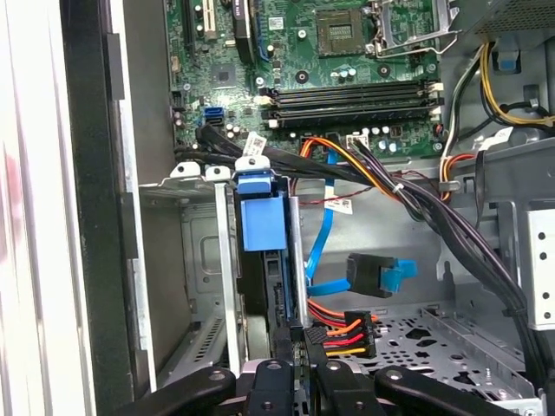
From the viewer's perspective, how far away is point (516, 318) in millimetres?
197

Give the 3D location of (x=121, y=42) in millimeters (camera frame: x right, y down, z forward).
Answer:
(-73, -81, 163)

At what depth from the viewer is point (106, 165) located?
15.7cm

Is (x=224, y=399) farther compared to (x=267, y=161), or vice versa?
(x=267, y=161)

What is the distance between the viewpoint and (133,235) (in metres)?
0.16

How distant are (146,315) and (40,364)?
260mm

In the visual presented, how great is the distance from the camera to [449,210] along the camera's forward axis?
24.2 cm

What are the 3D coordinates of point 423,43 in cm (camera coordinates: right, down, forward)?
(13.3, -15.1, 30.6)

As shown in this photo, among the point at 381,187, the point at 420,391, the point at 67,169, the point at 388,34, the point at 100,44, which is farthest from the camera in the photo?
the point at 67,169

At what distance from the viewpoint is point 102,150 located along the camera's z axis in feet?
0.51

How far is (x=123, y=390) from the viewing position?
158 mm

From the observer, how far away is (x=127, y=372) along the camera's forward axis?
0.16 metres

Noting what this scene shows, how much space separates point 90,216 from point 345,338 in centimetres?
13.9

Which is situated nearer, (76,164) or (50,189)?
(76,164)

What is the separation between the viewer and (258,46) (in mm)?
294

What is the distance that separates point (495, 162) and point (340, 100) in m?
0.13

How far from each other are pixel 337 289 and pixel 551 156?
0.14 meters

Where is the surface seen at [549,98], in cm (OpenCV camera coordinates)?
(25.6, -10.6, 31.9)

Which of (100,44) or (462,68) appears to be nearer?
(100,44)

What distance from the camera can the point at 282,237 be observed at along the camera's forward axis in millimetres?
174

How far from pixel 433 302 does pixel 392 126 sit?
17.1cm

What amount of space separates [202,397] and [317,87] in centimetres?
27.4

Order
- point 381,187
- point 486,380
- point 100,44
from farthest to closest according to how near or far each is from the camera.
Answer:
1. point 381,187
2. point 486,380
3. point 100,44
